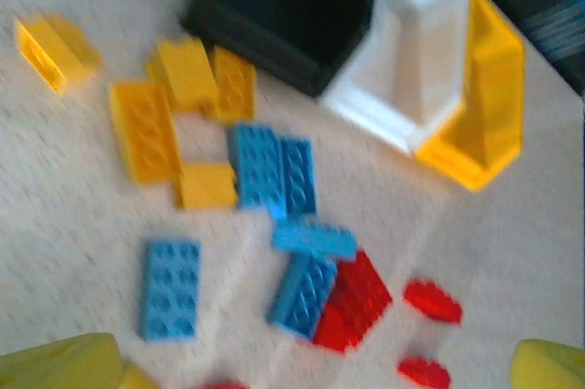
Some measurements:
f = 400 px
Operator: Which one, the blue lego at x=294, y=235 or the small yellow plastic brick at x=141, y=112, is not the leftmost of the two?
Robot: The blue lego.
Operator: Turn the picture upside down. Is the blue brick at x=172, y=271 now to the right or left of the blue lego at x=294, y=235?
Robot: Right.
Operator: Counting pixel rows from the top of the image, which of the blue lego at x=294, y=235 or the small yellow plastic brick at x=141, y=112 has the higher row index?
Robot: The blue lego.
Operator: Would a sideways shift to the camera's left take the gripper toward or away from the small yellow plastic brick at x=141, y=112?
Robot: Toward.
